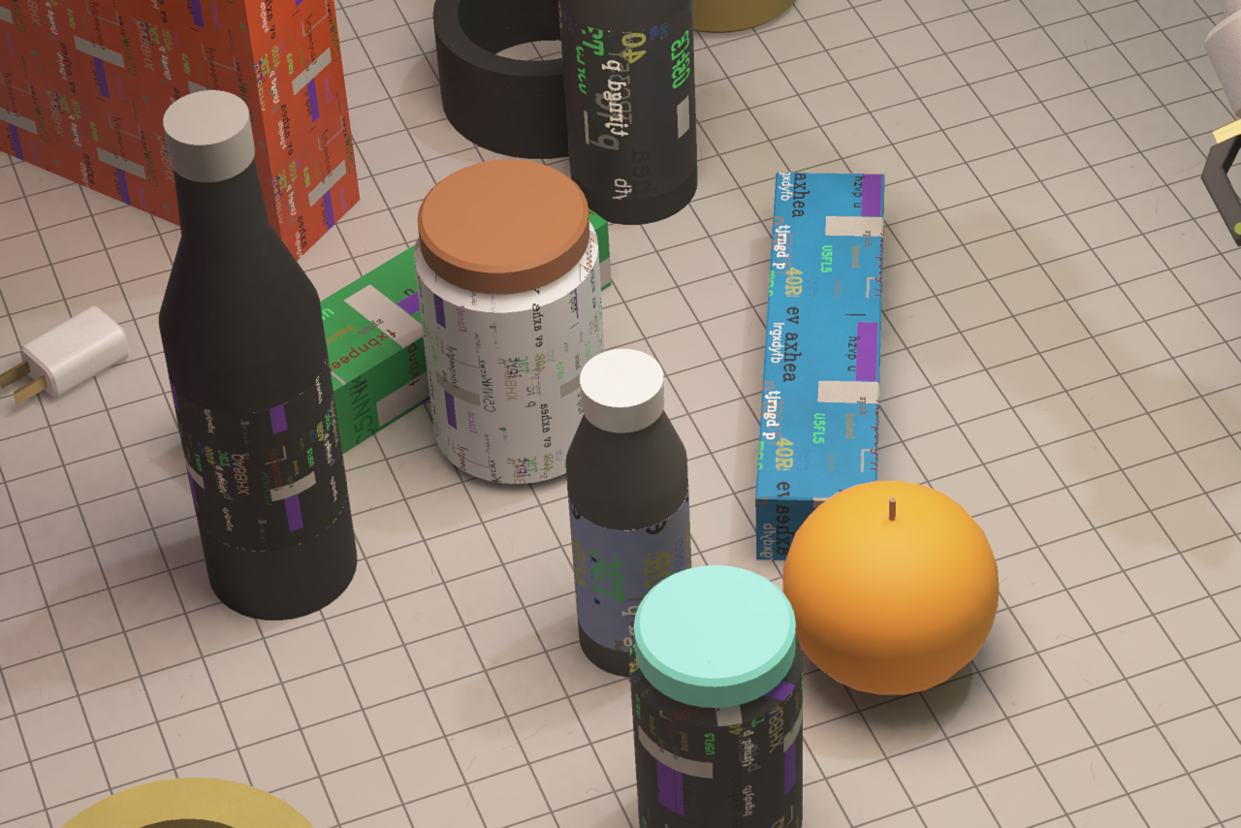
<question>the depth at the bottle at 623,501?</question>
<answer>115 centimetres</answer>
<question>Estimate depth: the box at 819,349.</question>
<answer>130 centimetres</answer>
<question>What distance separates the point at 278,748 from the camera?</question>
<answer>121 centimetres</answer>
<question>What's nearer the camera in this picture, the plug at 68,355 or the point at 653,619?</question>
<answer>The point at 653,619</answer>
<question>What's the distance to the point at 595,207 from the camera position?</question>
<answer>141 centimetres</answer>
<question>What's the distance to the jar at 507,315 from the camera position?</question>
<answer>123 centimetres</answer>
